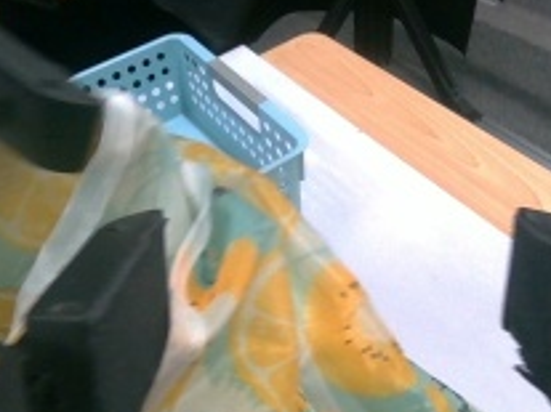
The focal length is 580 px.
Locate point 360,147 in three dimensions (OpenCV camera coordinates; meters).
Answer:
(0.076, -0.052, 0.517)

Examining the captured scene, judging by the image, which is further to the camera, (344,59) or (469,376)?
(344,59)

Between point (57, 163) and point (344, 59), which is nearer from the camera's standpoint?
point (57, 163)

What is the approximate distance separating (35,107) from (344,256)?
33.0 centimetres

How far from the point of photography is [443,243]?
0.427m

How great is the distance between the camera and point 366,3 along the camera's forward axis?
1.515 metres

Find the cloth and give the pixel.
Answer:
(256, 338)

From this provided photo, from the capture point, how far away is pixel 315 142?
52.7 cm

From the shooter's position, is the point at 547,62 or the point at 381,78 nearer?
the point at 381,78

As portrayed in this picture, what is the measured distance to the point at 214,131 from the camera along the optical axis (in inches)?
21.39

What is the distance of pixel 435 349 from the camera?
37.2cm

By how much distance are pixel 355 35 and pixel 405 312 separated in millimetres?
1349

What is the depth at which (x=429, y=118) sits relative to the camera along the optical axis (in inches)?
22.19

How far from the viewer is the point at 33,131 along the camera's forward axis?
124mm

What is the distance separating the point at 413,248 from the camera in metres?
0.426

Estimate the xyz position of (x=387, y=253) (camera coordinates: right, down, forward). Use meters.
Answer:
(0.083, 0.035, 0.425)

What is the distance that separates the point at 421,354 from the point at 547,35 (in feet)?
5.268

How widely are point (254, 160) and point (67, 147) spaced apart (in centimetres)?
36.9
